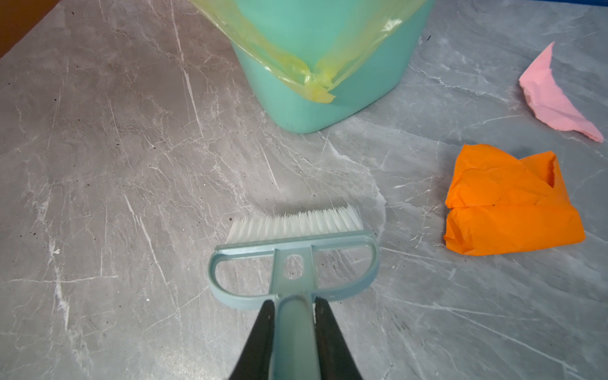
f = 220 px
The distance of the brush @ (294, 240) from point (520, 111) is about 29.0 cm.
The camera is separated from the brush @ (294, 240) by 14.7 cm.
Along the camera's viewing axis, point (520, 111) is 25.2 cm out.
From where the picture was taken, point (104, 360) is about 20.2 cm away.
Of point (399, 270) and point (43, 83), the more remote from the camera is point (43, 83).
